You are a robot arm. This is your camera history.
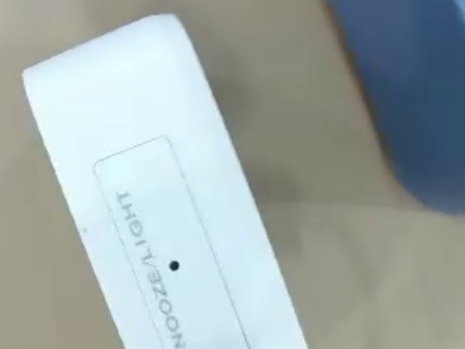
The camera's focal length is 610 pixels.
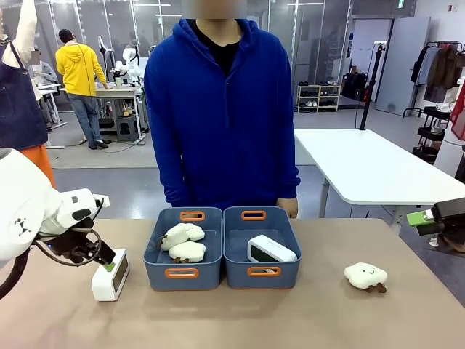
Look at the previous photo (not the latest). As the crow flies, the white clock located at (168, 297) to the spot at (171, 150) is 3.8 cm.
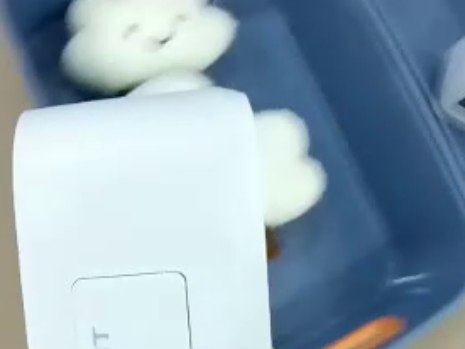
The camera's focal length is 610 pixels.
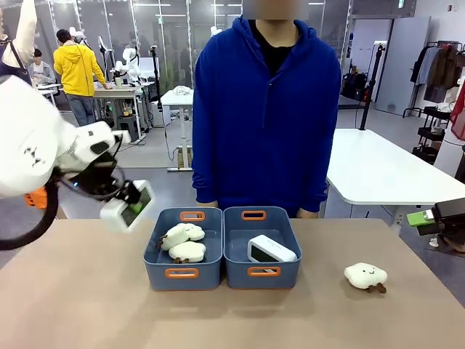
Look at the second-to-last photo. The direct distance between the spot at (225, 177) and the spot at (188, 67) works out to 26.3 cm.
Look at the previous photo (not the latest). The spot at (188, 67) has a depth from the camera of 37.0 cm.
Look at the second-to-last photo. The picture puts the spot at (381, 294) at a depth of 40.3 cm.
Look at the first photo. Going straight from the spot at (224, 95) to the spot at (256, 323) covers 10.4 cm.
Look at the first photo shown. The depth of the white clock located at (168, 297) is 15.6 cm.
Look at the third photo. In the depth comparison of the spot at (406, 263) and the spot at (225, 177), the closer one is the spot at (225, 177).
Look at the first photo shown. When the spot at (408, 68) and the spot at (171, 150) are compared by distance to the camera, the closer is the spot at (171, 150).
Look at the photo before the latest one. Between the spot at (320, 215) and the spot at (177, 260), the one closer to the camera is the spot at (177, 260).
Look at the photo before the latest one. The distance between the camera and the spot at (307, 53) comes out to 42.9 cm.
